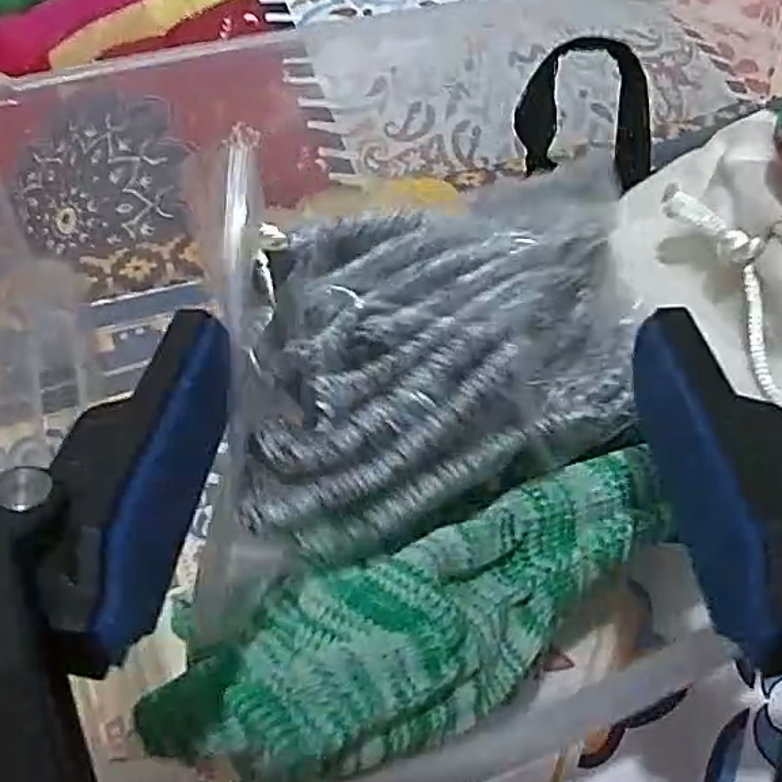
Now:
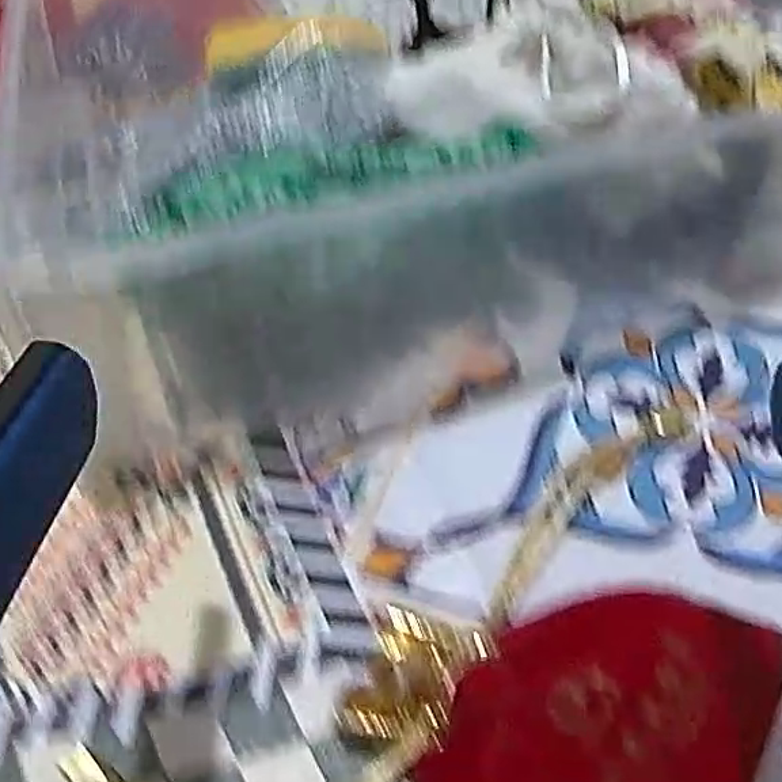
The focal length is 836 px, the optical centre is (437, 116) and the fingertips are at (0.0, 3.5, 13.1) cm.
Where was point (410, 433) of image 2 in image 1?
out of view
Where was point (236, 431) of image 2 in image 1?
out of view
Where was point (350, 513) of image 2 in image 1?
out of view
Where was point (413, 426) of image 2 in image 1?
[559, 778]
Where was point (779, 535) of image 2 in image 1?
out of view
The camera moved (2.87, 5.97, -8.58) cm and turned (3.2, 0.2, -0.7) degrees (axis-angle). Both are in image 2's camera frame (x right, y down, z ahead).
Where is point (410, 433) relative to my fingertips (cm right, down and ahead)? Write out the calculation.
Same point in image 1: out of view, so can't triangulate
Depth ~ 20.2 cm
Right of the camera ~ -0.7 cm
Down from the camera ~ 8.1 cm
From the fingertips = (right, down, depth) - fingertips = (-0.7, 8.1, 20.2) - (0.0, 3.5, 13.1) = (-0.7, 4.6, 7.1) cm
Would the fingertips close on that exact spot? no
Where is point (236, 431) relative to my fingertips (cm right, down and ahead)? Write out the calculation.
Same point in image 1: out of view, so can't triangulate
Depth ~ 19.1 cm
Right of the camera ~ -4.9 cm
Down from the camera ~ 7.7 cm
From the fingertips = (right, down, depth) - fingertips = (-4.9, 7.7, 19.1) - (0.0, 3.5, 13.1) = (-4.9, 4.2, 6.0) cm
Would the fingertips close on that exact spot? no
